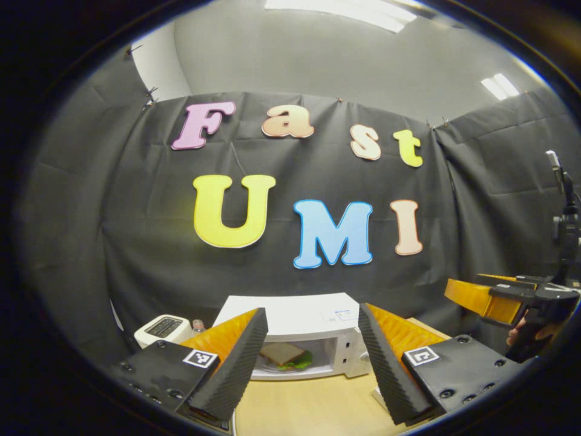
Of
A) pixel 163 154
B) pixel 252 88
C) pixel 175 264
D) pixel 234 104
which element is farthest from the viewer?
pixel 252 88

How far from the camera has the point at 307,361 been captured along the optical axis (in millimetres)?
448

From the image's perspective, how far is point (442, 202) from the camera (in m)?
0.868

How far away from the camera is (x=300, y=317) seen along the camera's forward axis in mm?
457

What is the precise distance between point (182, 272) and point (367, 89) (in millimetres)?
2453

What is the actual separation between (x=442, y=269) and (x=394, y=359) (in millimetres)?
1074

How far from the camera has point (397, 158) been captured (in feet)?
3.055

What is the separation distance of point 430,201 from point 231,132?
1155 mm

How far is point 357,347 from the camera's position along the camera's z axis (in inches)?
13.92

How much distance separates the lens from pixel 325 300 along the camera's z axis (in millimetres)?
581

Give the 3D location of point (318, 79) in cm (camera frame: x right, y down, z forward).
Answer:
(25.5, -180.6, 166.5)

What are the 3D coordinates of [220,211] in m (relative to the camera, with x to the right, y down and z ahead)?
(-0.288, -0.033, 0.758)

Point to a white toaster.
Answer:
(163, 327)

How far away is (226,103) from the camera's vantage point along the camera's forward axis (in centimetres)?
88.3

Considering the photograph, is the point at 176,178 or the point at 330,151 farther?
the point at 330,151

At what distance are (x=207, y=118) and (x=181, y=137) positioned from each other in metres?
0.178

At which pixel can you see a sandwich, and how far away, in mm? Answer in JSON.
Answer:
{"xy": [281, 353], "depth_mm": 488}

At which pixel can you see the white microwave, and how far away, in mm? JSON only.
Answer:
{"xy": [292, 312], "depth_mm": 495}

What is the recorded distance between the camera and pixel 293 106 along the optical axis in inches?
36.31

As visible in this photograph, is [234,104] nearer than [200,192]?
No
